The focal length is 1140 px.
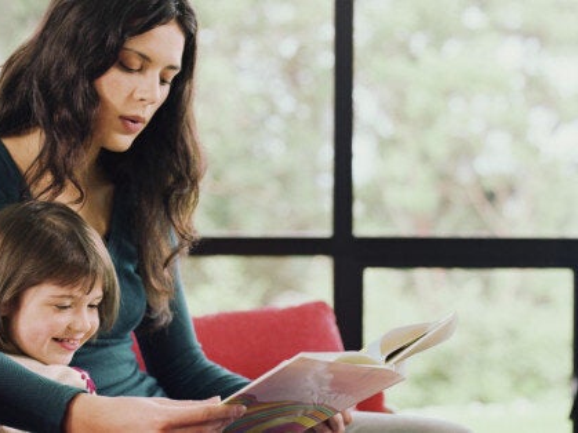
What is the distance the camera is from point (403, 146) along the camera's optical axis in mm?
3352

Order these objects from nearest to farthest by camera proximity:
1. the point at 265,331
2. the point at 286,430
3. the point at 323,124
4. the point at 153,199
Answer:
1. the point at 286,430
2. the point at 153,199
3. the point at 265,331
4. the point at 323,124

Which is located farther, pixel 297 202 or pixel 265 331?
pixel 297 202

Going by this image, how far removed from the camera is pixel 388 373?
153cm

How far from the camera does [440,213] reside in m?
3.43

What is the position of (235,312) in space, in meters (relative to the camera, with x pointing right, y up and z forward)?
(-0.12, -0.22, 2.64)

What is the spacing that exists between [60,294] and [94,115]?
344 millimetres

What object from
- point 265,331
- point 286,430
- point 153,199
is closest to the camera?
point 286,430

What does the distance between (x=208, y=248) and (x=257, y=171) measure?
40 cm

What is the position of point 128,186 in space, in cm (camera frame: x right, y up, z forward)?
(-28, 5, 201)

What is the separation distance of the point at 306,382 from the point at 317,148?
1.87 m

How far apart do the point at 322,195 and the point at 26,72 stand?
157cm

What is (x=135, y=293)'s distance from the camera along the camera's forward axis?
1941mm

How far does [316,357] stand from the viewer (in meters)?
1.36

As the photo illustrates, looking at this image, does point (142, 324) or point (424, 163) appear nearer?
point (142, 324)

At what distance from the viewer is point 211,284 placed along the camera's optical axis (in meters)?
3.30

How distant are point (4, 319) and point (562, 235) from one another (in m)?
1.90

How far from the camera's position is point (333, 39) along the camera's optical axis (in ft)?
10.0

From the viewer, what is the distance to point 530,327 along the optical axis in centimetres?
334

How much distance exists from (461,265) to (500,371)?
44 cm

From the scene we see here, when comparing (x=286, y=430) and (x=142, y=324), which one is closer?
(x=286, y=430)

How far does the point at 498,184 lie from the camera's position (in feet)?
11.3

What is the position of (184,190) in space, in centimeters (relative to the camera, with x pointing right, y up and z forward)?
(-19, 5, 206)
